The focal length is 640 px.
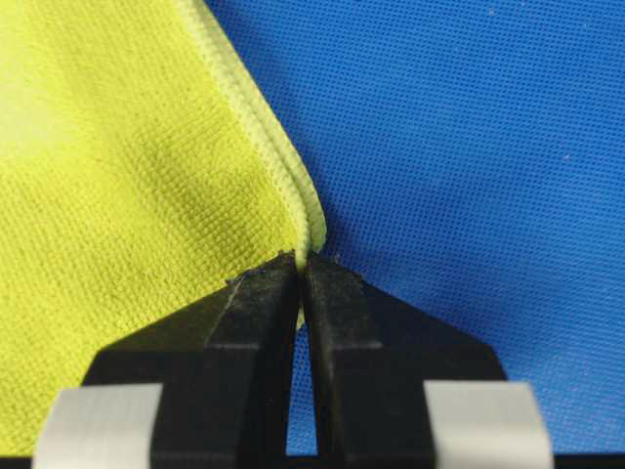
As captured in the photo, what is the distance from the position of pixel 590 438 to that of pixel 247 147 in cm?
11.8

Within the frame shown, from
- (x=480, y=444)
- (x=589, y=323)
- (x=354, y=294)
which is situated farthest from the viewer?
(x=589, y=323)

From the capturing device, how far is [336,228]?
0.546 feet

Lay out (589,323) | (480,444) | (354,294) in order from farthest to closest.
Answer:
1. (589,323)
2. (354,294)
3. (480,444)

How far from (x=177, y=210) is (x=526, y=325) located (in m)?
0.10

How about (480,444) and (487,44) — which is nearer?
(480,444)

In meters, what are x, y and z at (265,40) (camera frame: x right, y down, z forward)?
(-0.012, -0.055, 0.171)

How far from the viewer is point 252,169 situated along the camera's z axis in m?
0.17

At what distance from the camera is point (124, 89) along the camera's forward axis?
0.18 m

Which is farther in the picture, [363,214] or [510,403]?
[363,214]

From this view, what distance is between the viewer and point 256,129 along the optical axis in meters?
0.17

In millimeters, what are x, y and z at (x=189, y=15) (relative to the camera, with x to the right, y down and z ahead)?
(-32, -63, 174)

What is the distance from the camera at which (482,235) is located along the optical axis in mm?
166

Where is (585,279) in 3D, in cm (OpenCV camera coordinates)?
(7.2, 0.9, 16.4)

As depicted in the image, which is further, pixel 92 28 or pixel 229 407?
pixel 92 28

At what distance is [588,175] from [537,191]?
0.046ft

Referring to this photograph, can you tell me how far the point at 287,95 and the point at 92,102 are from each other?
54 mm

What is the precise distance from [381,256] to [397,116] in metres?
0.04

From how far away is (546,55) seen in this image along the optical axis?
0.553 ft

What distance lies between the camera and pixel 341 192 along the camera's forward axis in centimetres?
16.8

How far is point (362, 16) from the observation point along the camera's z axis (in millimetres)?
171

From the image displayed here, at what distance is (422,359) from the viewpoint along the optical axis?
0.08 meters

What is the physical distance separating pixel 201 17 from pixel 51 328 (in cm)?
9.4
